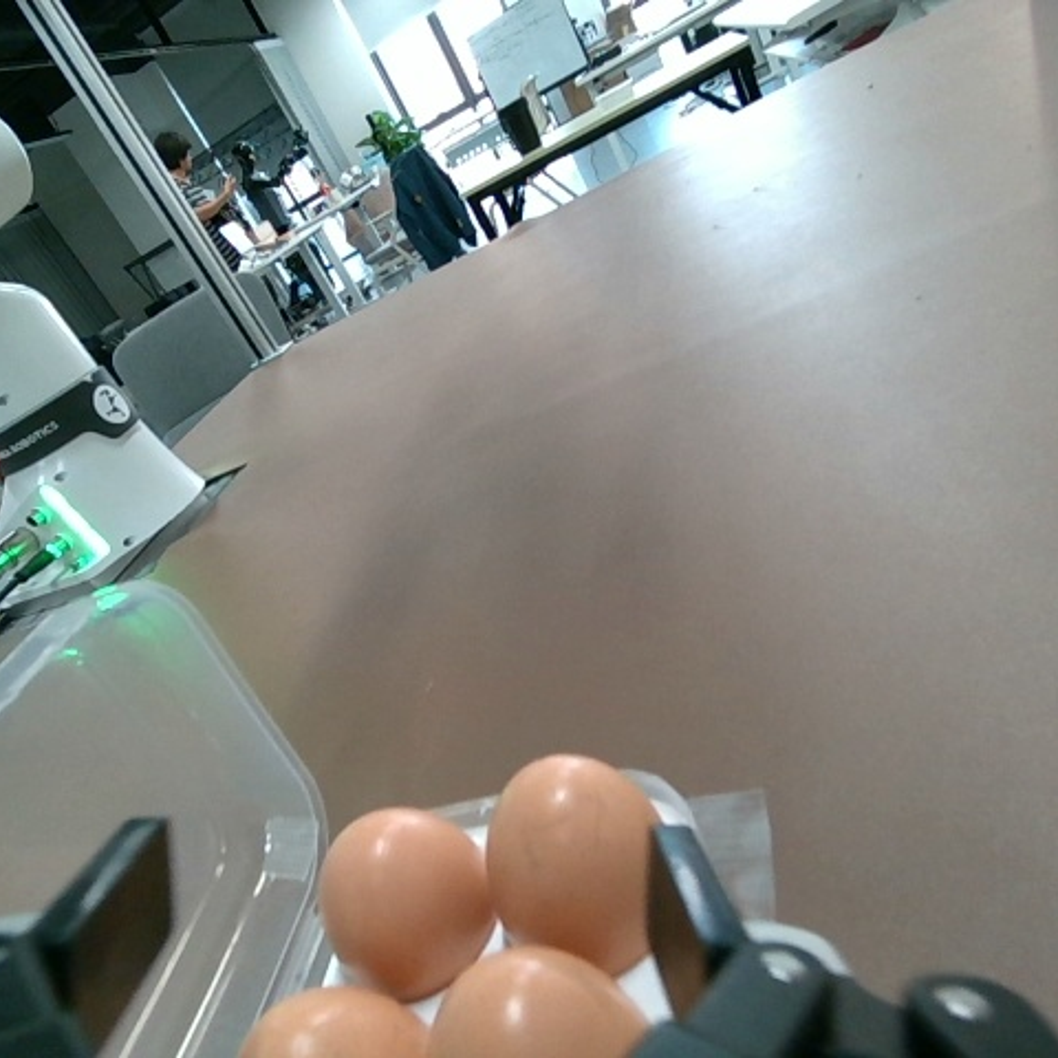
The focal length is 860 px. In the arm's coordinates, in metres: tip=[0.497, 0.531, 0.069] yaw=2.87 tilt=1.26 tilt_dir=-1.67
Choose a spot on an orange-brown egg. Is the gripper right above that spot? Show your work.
Orange-brown egg: at (406, 909)
Spot straight below the gripper: (502, 949)
Gap right in the picture ≈ -0.018 m
Gap up in the picture ≈ 0.011 m
Picture right, in the arm's axes = (cos(yaw), sin(yaw)) = (cos(2.87), sin(2.87)) = (-0.963, 0.268)
Picture up, in the arm's axes = (-sin(yaw), cos(yaw)) = (-0.268, -0.963)
Move = gap right · picture right + gap up · picture up = -0.018 · (-0.963, 0.268) + 0.011 · (-0.268, -0.963) = (0.014, -0.015) m
New position = tip + move = (0.497, 0.531) + (0.014, -0.015) = (0.511, 0.516) m
Length of the move = √(0.014² + (-0.015)²) = 0.021 m
Lined up (within 0.02 m)? 0.021 ≥ 0.02, so no
